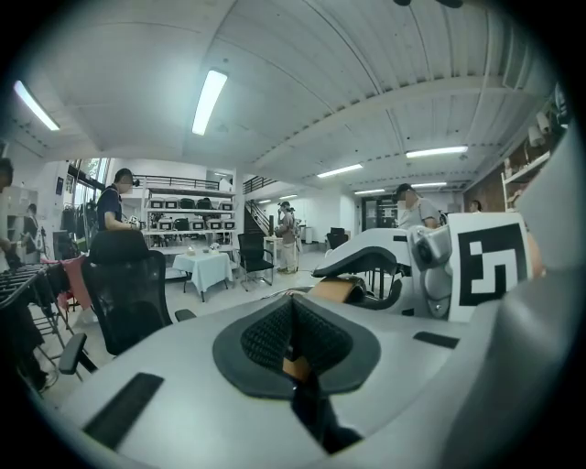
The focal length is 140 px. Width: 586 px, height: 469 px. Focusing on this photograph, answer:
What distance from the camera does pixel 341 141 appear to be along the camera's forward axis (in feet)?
7.968

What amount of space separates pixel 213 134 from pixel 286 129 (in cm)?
133.3

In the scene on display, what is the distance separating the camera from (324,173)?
3.211m

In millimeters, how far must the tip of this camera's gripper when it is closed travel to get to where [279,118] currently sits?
2506

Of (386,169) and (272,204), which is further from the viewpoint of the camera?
(272,204)

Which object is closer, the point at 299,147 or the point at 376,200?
the point at 299,147

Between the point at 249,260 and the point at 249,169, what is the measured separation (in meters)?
2.441

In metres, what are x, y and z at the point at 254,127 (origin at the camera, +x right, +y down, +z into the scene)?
(-0.654, -1.756, 2.029)

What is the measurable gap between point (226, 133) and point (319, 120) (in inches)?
64.67

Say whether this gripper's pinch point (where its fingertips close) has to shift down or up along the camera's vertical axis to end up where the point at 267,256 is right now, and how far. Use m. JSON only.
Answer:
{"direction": "down", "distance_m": 0.649}

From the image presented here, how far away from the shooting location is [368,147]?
2.490 meters

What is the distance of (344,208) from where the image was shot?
4767 mm

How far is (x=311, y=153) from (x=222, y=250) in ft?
9.470

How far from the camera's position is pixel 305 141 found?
7.368 feet

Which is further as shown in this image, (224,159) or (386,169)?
(386,169)

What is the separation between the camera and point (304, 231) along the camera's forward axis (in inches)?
214.39

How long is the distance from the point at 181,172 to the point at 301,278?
7.654 metres

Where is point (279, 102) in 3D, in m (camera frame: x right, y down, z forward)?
(-0.168, -1.745, 1.491)

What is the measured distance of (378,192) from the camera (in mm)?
4703

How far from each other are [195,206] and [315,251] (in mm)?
4083

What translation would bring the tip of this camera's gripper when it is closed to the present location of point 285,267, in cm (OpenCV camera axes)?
(-16.8, 85.7, 305.8)

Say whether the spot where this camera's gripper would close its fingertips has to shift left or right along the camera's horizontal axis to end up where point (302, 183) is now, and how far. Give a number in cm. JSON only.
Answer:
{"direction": "right", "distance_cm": 36.1}

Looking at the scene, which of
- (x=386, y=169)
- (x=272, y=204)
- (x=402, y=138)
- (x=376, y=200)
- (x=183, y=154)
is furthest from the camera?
(x=272, y=204)

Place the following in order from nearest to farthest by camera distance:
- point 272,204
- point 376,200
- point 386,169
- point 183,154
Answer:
point 183,154
point 386,169
point 376,200
point 272,204

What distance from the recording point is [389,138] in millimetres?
2064

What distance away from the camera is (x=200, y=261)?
5.420ft

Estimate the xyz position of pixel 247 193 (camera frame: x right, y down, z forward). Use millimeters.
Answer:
(-2010, -1615, 6000)
